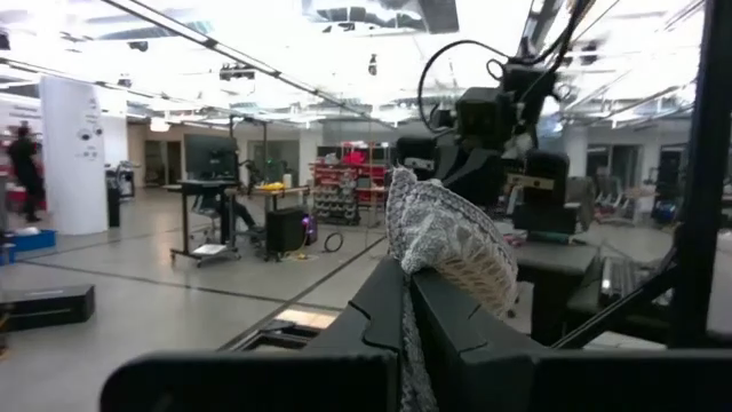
depth from camera for point (252, 292) Answer: 3.43 metres.
depth from camera for point (37, 139) Answer: 5.14 metres.
depth from camera for point (9, 212) Answer: 5.03 metres.
depth from camera for point (415, 164) Answer: 0.44 metres.
depth from camera for point (363, 193) Answer: 6.23 metres.
depth from camera for point (655, 224) Answer: 5.03 metres.
